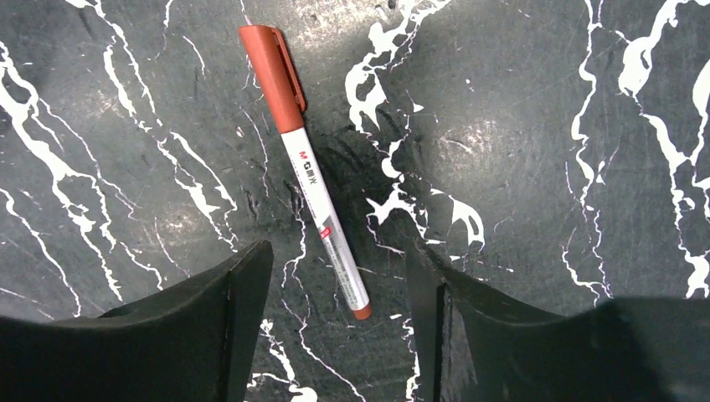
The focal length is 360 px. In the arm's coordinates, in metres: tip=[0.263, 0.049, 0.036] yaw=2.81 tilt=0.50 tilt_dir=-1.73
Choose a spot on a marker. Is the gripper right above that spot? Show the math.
Marker: pixel (262, 38)
Where the gripper would land: (341, 230)
Offset right in the picture ~ -0.028 m
Offset up in the picture ~ 0.079 m
Picture right, in the arm's axes = (cos(yaw), sin(yaw)) = (cos(2.81), sin(2.81)) = (-0.946, 0.326)
Picture up, in the arm's axes = (-sin(yaw), cos(yaw)) = (-0.326, -0.946)
Move = offset right * picture right + offset up * picture up = -0.028 * (-0.946, 0.326) + 0.079 * (-0.326, -0.946) = (0.001, -0.084) m
New position = tip + move = (0.263, 0.049) + (0.001, -0.084) = (0.264, -0.035) m
Length of the move = sqrt(0.001**2 + (-0.084)**2) = 0.084 m
Lined up (within 0.02 m)? 0.084 >= 0.02, so no
